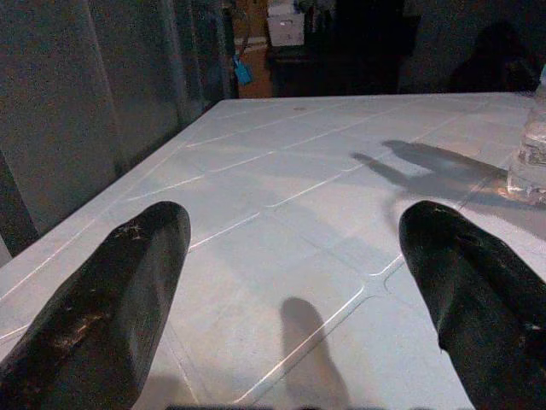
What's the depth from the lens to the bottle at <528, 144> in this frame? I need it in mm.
Around 273 mm
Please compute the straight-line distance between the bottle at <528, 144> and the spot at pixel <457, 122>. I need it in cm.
Around 26.9 cm
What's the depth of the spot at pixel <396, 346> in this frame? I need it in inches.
Around 6.4 in
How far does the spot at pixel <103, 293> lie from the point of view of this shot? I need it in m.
Around 0.062 m
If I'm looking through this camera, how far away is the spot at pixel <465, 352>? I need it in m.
Around 0.073 m
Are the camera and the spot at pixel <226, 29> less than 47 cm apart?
No
